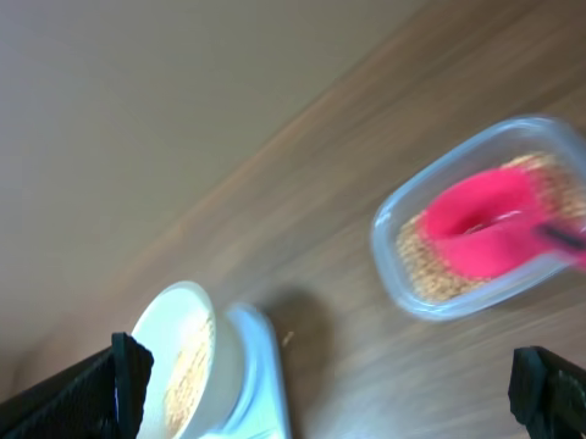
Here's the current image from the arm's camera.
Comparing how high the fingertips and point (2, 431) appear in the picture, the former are higher.
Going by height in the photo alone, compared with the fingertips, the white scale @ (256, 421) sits lower.
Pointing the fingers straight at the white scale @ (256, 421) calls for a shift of 0.076m to the left and 0.282m down.
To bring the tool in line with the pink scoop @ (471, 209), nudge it right.
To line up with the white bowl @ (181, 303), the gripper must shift left.
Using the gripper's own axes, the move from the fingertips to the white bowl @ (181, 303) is 0.177m to the left, 0.212m down and 0.308m forward.
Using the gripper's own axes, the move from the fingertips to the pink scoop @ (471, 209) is 0.109m to the right, 0.050m down and 0.213m forward.
